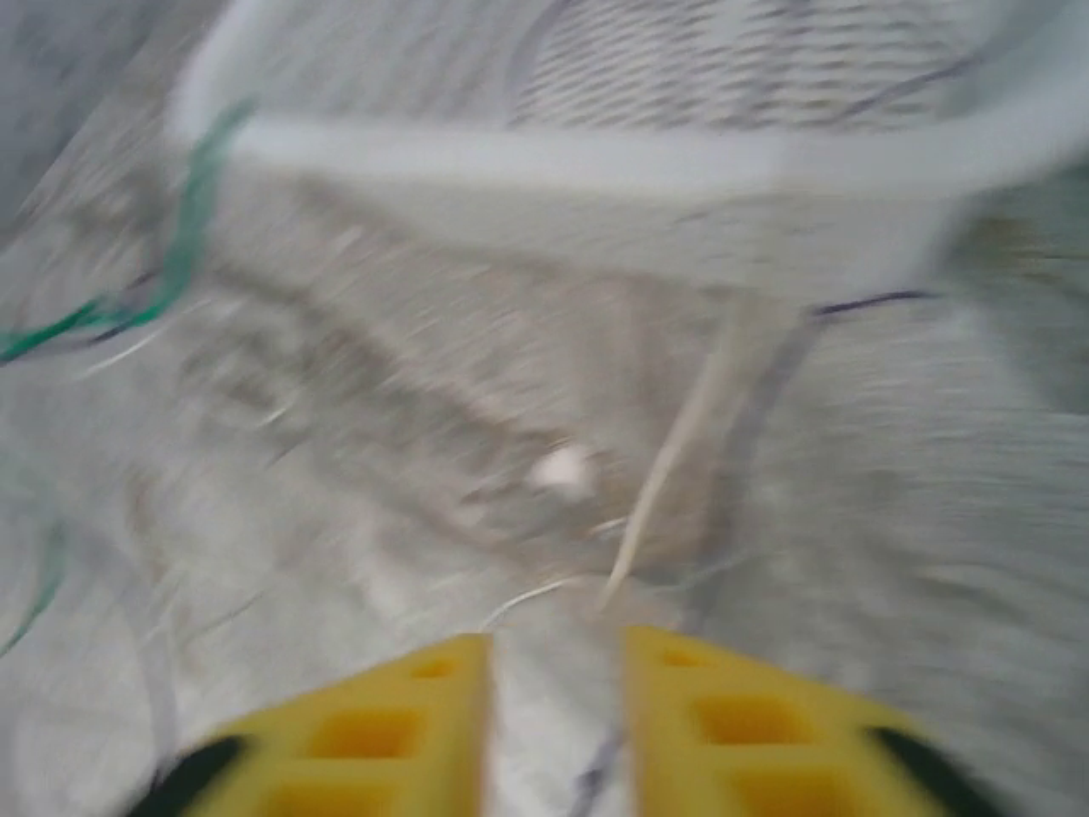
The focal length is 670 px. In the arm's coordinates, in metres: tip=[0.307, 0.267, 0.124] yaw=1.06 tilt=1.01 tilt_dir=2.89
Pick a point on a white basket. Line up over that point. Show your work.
White basket: pixel (501, 188)
Spot straight below the gripper: (706, 718)
Gap right in the image ≈ -0.010 m
Gap up in the image ≈ 0.100 m
Image right, in the arm's axes = (cos(yaw), sin(yaw)) = (cos(1.06), sin(1.06)) = (0.489, 0.872)
Image up, in the arm's axes = (-sin(yaw), cos(yaw)) = (-0.872, 0.489)
Move = gap right × image right + gap up × image up = -0.010 × (0.489, 0.872) + 0.100 × (-0.872, 0.489) = (-0.092, 0.040) m
Target = tip + move = (0.307, 0.267) + (-0.092, 0.040) = (0.215, 0.307) m
Distance to move = √((-0.092)² + 0.040²) = 0.100 m
Already lined up (within 0.02 m)? 0.100 ≥ 0.02, so no
